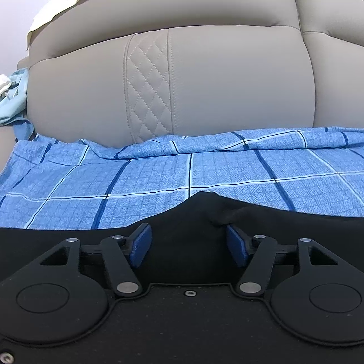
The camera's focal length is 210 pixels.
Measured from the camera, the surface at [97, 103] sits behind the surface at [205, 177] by 0.097 m.
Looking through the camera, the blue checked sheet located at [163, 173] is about 0.293 m away.
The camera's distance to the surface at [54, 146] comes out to 0.386 m.
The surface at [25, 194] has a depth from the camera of 0.278 m.
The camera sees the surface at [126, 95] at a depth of 0.356 m.
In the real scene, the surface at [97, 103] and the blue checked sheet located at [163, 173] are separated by 0.213 m, point to point.
